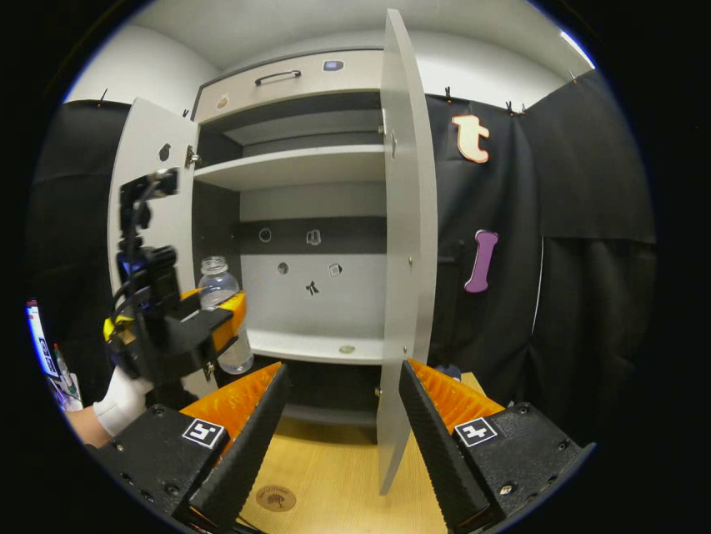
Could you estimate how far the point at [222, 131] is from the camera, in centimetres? 51.4 cm
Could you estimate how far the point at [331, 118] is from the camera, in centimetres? 54.4 cm
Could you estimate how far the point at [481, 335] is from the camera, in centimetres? 98.1 cm
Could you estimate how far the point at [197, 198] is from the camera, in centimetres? 50.5 cm
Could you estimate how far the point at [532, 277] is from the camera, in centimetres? 91.1 cm
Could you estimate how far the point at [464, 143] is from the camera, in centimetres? 84.8 cm
